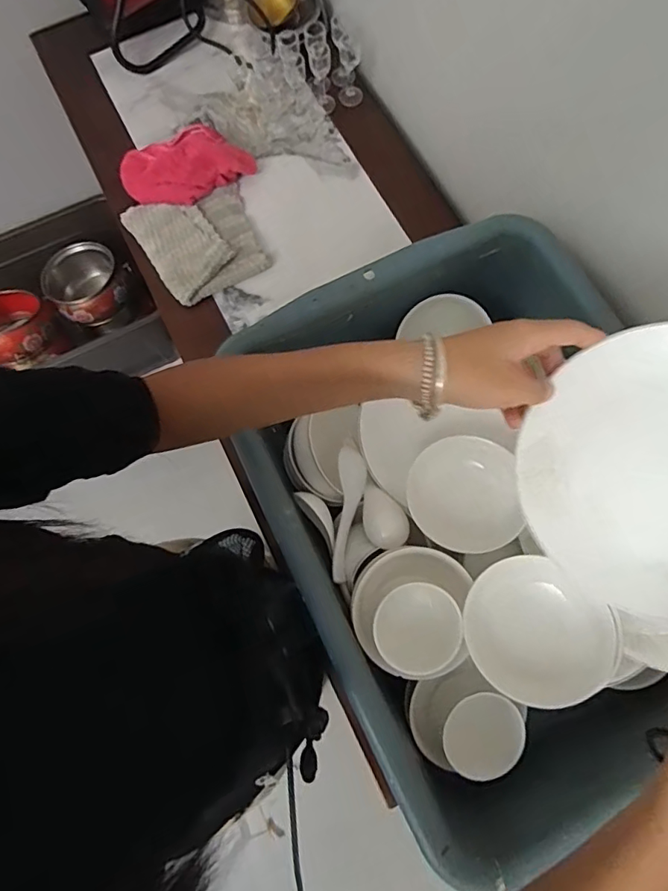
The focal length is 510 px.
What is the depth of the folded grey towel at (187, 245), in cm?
67.5
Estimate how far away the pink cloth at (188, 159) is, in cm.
69.7
